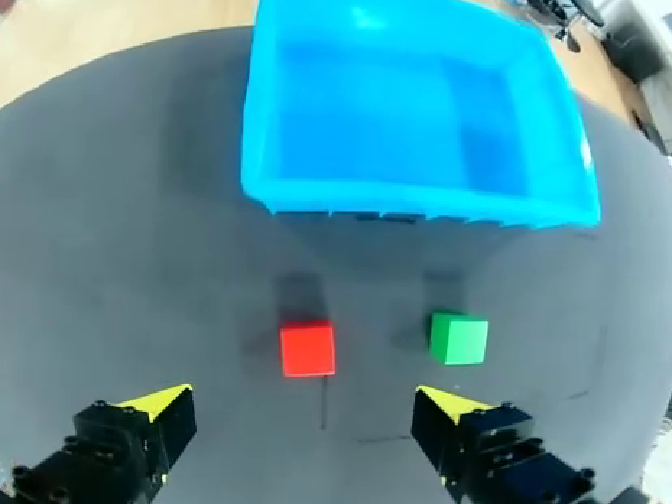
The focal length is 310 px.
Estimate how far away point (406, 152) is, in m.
0.193
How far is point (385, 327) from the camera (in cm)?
19.8
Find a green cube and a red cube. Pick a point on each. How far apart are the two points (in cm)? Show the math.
Green cube: pixel (458, 337), depth ~ 16.8 cm
Red cube: pixel (307, 348), depth ~ 17.2 cm
Gap in the image plane ~ 9.4 cm
Depth gap = 17.2 - 16.8 = 0.4 cm
Straight-line distance = sqrt(gap in the image plane**2 + depth gap**2) = sqrt(9.4**2 + 0.4**2) = 9.4 cm
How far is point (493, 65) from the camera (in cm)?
18.1
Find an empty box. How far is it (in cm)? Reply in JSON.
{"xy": [414, 107], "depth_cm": 19.2}
